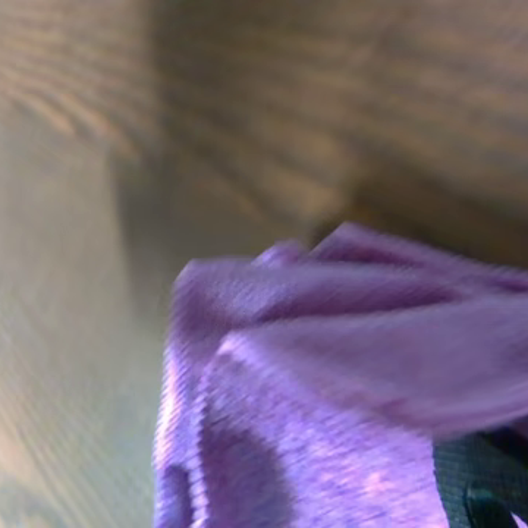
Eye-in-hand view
**Is the gripper's aim off the purple cloth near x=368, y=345 by no more than 30 millimetres?**
No.

**How far forward, along the gripper's axis, is the purple cloth from the tips of the jaws?**
27 millimetres.

